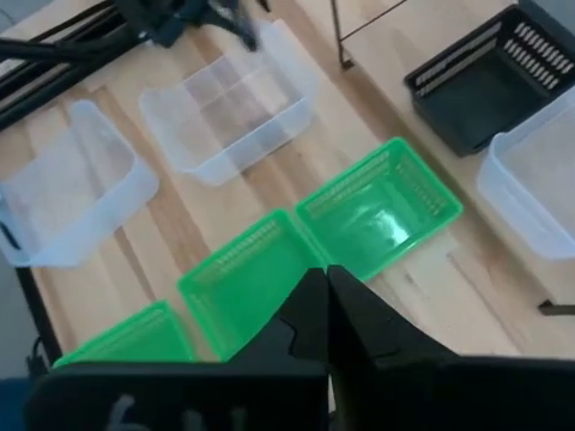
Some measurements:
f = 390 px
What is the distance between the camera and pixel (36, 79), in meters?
Depth: 0.63m.
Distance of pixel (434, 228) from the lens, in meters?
Approximately 0.42m.
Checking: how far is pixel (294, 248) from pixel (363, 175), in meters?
It's about 0.12m.
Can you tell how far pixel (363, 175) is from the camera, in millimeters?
The camera is 472mm from pixel (363, 175).
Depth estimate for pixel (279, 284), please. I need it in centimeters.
Close to 48cm.
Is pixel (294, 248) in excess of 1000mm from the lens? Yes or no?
No.
